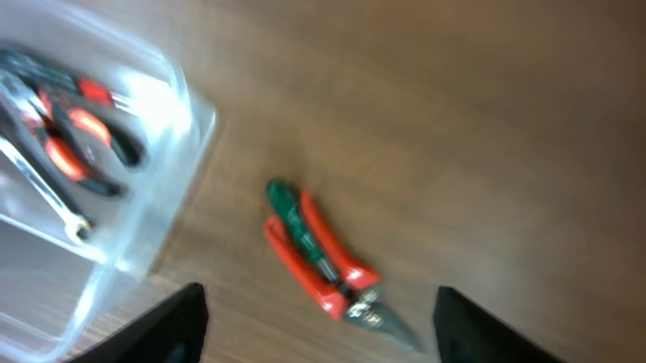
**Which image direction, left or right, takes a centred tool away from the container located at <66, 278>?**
right

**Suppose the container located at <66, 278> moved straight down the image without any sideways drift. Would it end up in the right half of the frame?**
no

